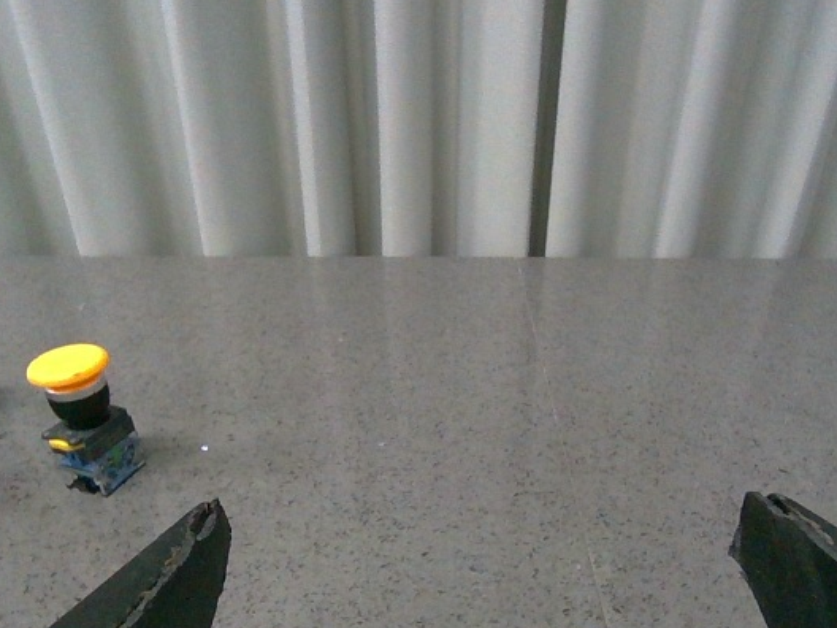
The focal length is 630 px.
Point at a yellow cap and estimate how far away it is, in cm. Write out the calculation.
Pixel: (65, 368)
Edges: (27, 367), (103, 367)
Span in the image = 103 − 27 = 76 px
Actual span ≈ 3.7 cm
Distance from the camera = focal length × actual span / span in the image = 630 × 3.7 / 76 = 30.7 cm
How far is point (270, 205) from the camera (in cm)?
70.5
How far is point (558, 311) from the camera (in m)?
0.555
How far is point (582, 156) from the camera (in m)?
0.637
